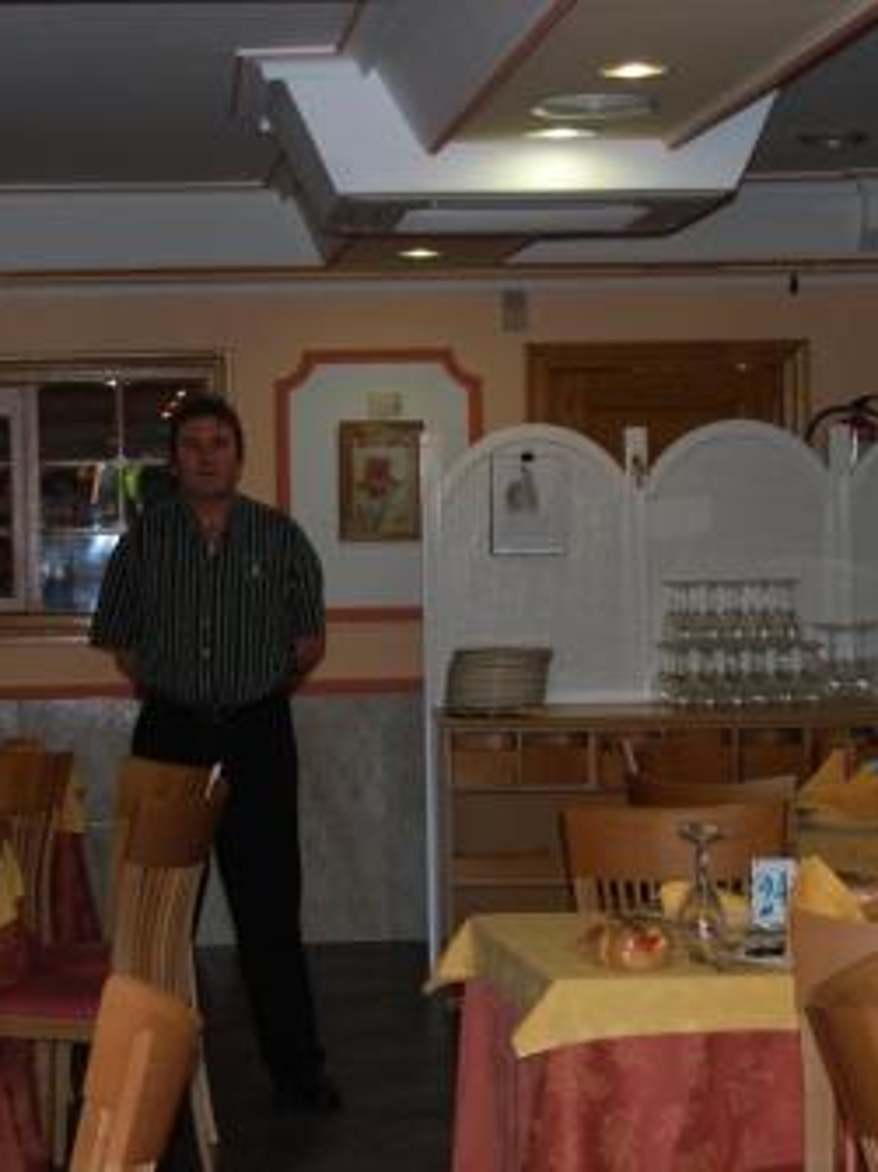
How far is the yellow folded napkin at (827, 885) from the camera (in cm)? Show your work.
Endpoints: (790, 899), (862, 899)
Actual size ≈ 11.1 cm
Apparent size = 862 - 790 = 72 px
Focal length ≈ 2450 px
Distance from the camera = focal length × actual size / apparent size = 2450 × 11.1 / 72 = 377.7 cm
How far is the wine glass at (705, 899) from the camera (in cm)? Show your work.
Endpoints: (695, 820), (706, 961)
Actual size ≈ 22.8 cm
Apparent size = √((706 - 695)² + (961 - 820)²) = 141 px
Distance from the camera = focal length × actual size / apparent size = 2450 × 22.8 / 141 = 396.2 cm
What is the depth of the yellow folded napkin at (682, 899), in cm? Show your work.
Endpoints: (658, 899), (747, 910)
Actual size ≈ 15.2 cm
Apparent size = √((747 - 658)² + (910 - 899)²) = 90 px
Distance from the camera = focal length × actual size / apparent size = 2450 × 15.2 / 90 = 413.8 cm
